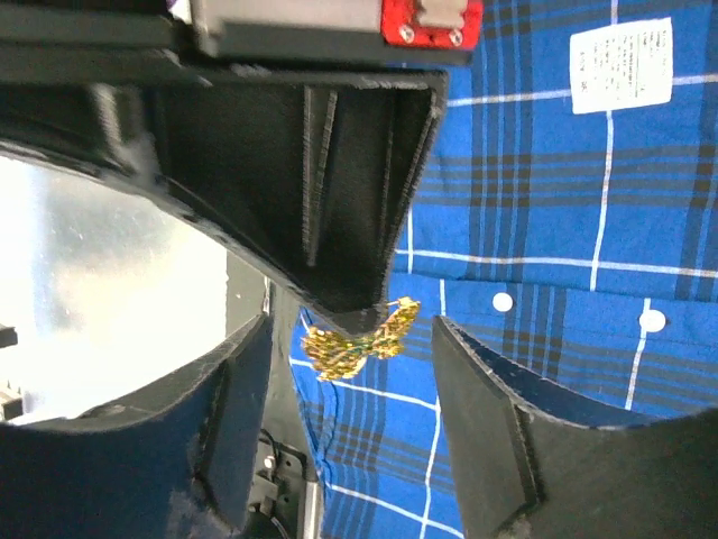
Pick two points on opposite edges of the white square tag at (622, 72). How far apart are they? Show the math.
Physical span ≈ 4.6 cm
Edge pixels: (617, 24), (626, 108)
Span in pixels = √((626 - 617)² + (108 - 24)²) = 84 px
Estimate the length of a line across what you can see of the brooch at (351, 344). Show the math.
Physical span ≈ 3.8 cm
Edge pixels: (311, 357), (411, 327)
Span in pixels = √((411 - 311)² + (357 - 327)²) = 104 px
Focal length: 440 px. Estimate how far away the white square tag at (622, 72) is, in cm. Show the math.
Distance from the camera = focal length × physical span / span in pixels = 440 × 4.6 / 84 = 24.1 cm
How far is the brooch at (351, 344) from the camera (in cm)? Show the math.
Distance from the camera = focal length × physical span / span in pixels = 440 × 3.8 / 104 = 16.1 cm
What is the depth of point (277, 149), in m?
0.100
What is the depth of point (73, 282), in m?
0.535
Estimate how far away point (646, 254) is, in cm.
25.6
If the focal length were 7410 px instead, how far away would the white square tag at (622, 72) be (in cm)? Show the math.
Distance from the camera = focal length × physical span / span in pixels = 7410 × 4.6 / 84 = 405.8 cm
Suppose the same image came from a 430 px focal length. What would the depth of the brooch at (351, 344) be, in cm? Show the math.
Distance from the camera = focal length × physical span / span in pixels = 430 × 3.8 / 104 = 15.7 cm
